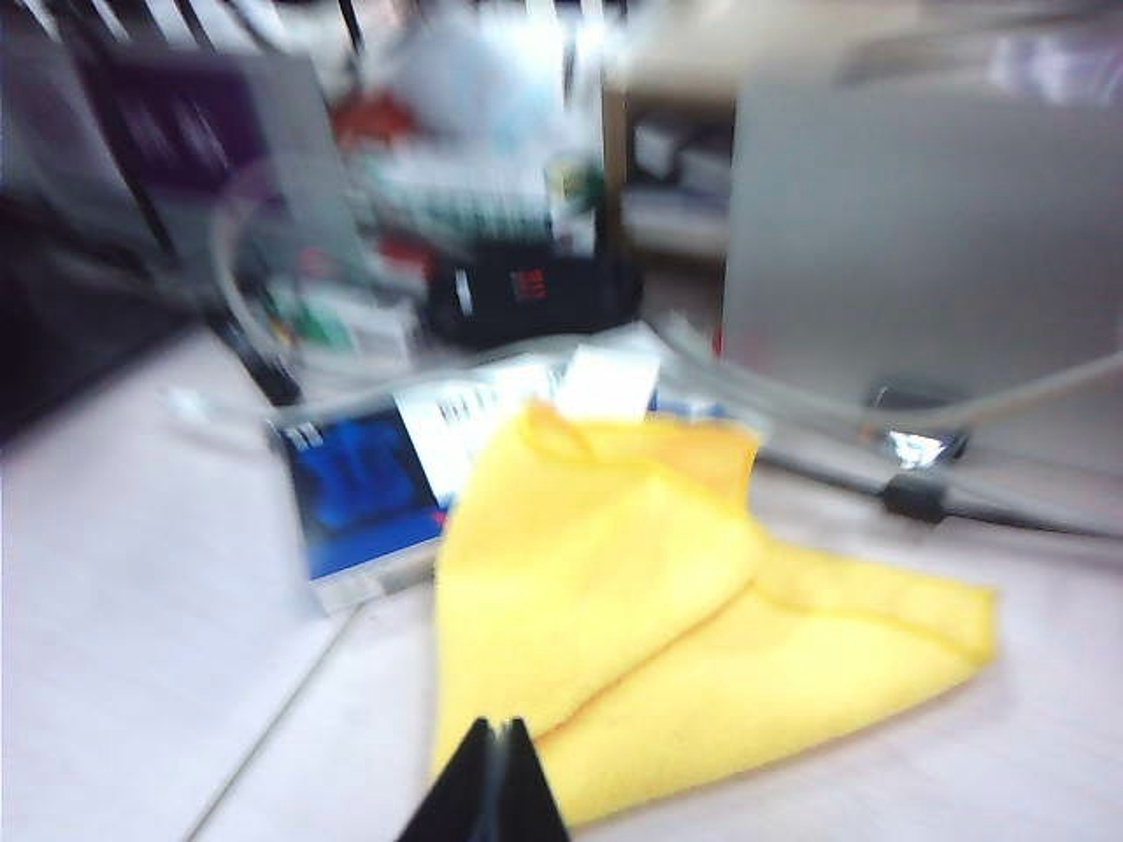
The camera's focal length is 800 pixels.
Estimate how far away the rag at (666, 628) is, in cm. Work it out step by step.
True size ~ 18.8 cm
Endpoints: (435, 602), (984, 665)
Size in the image = sqrt((984 - 435)**2 + (665 - 602)**2) = 553 px
Depth = focal length * true size / size in the image = 800 * 18.8 / 553 = 27.2 cm
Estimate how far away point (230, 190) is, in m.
0.424
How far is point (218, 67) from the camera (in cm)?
38.1
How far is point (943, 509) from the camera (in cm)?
31.5
